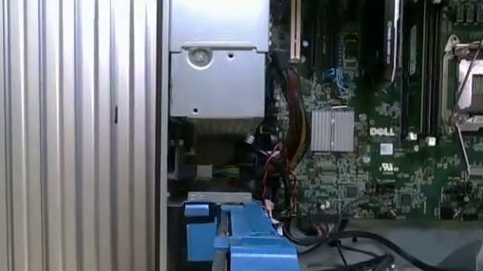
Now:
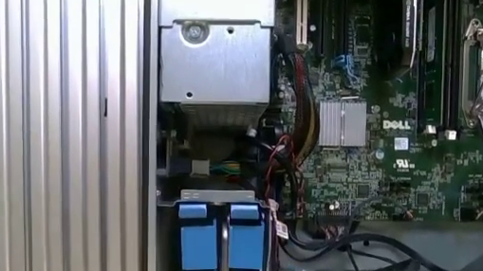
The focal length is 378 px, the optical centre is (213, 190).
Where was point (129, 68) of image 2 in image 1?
[138, 79]
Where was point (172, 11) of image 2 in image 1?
[181, 38]
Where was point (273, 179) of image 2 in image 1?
[269, 181]
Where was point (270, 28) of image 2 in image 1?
[265, 53]
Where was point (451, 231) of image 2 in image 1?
[432, 228]
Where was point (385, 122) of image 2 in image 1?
[372, 129]
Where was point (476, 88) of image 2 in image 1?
[454, 98]
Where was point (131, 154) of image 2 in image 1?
[139, 158]
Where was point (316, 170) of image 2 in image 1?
[309, 172]
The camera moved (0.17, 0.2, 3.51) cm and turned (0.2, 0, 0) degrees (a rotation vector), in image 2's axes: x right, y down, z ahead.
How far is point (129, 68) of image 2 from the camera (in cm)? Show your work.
Match in image 1: (138, 79)
Lens distortion: small
Without the rotation = (138, 79) rotated by (-0.2, 0, 0) degrees = (138, 80)
Shift in y = 80 - 68 = 12 px
Pixels from centre = 80 - 190 = -110 px
Depth = (focal length × move down - pixels from centre × move ahead) / shift = (378 × 0.2 - (-110) × 3.51) / 12 = (75.6 - (-386.1)) / 12 = 461.7 / 12 = 38.5 cm
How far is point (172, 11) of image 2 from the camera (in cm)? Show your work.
Match in image 1: (181, 38)
Lens distortion: small
Without the rotation = (181, 38) rotated by (-0.2, 0, 0) degrees = (181, 40)
Shift in y = 40 - 11 = 29 px
Pixels from centre = 40 - 190 = -150 px
Depth = (focal length × move down - pixels from centre × move ahead) / shift = (378 × 0.2 - (-150) × 3.51) / 29 = (75.6 - (-526.5)) / 29 = 602.1 / 29 = 20.8 cm
